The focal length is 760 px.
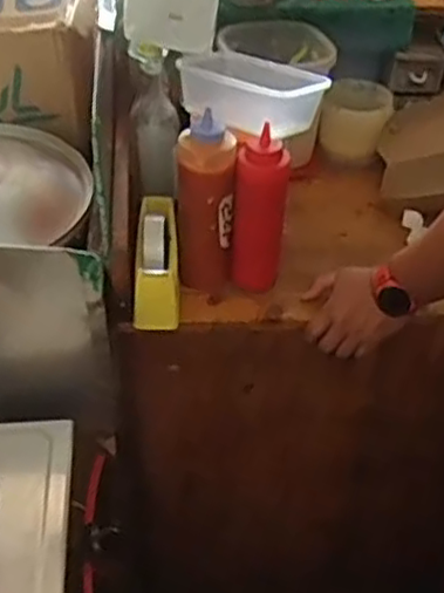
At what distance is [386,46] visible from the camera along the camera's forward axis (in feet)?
4.098

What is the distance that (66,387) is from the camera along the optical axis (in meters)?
0.915

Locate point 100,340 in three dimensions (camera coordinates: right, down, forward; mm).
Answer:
(-141, 52, 874)

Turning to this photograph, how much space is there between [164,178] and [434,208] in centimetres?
39.0

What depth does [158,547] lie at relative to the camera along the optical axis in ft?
4.369

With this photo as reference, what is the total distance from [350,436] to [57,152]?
1.907ft

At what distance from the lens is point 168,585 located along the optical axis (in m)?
1.333

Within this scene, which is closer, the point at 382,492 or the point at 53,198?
the point at 53,198

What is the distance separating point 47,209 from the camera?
1017 mm

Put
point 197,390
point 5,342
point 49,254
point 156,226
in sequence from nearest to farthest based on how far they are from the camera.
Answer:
point 49,254
point 5,342
point 156,226
point 197,390

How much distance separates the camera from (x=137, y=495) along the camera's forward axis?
123.4 cm

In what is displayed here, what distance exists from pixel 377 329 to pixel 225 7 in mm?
582

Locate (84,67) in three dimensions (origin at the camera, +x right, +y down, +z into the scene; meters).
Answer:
(-0.188, -0.311, 1.064)

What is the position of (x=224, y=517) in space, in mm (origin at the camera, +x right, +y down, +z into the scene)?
(4, 377, 1269)

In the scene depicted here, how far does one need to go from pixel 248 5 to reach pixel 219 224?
427mm

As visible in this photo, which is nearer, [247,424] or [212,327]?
[212,327]

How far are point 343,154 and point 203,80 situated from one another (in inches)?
16.65

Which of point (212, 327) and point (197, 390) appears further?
point (197, 390)

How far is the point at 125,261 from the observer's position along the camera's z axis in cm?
92.9

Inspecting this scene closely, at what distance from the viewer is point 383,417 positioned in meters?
1.091

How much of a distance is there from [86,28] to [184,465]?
26.09 inches

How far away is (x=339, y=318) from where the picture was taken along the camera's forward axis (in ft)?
3.168

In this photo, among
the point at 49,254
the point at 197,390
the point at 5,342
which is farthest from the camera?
the point at 197,390
